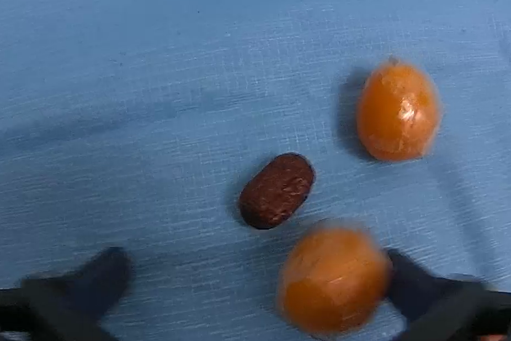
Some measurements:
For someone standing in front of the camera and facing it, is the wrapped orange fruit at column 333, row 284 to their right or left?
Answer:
left
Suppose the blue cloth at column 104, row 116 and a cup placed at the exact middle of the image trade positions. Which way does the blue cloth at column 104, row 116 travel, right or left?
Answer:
right
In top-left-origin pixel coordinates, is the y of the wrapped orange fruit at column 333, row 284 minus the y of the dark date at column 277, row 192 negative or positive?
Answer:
positive
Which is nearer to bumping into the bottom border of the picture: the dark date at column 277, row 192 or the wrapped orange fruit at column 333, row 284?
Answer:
the wrapped orange fruit
